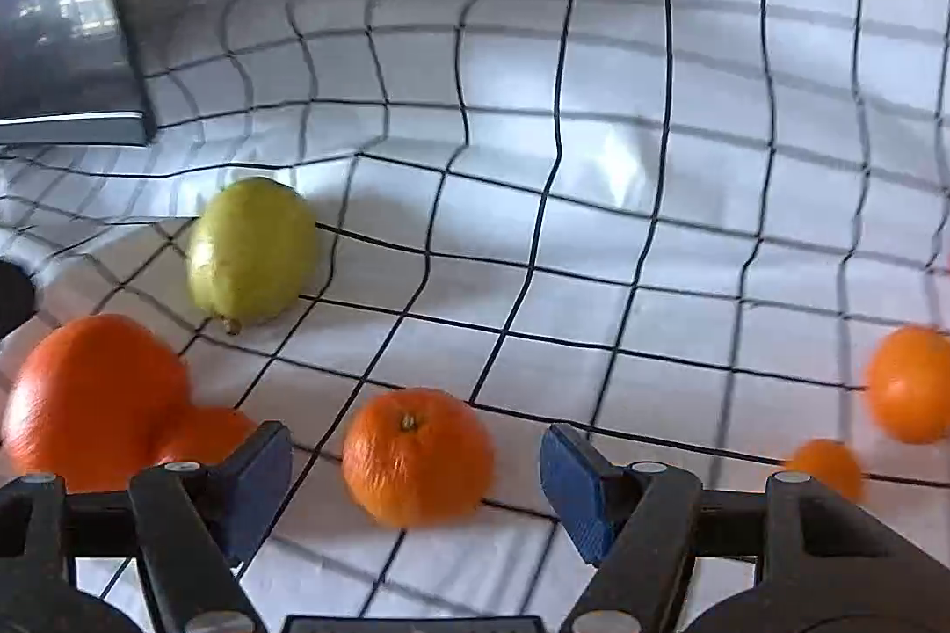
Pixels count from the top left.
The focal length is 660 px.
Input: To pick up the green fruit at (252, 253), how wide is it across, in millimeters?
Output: 57
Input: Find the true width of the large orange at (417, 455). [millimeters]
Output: 47
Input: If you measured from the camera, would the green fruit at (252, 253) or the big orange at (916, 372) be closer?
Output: big orange
